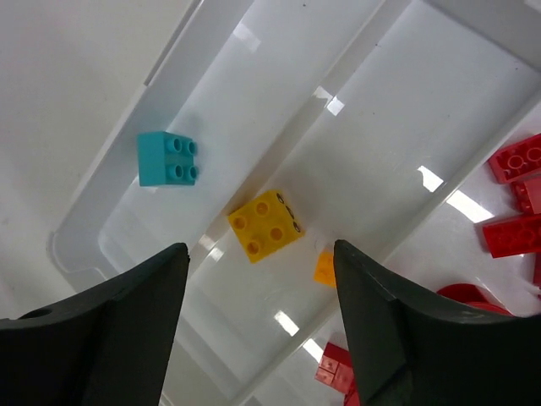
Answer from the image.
Input: If the small orange lego at column 265, row 226 started tipping sideways toward the teal lego at column 166, row 154, which side of the small orange lego at column 265, row 226, right or left as the camera sees it, would need a brace?
Output: left
Input: If you flipped this picture across its horizontal axis, on which side of the small orange lego at column 265, row 226 would the teal lego at column 166, row 154 be: left or right?
Output: left
Input: Hit the white tray at column 367, row 107 from its right side, as seen in the image: would it move toward the picture's middle?
Output: yes
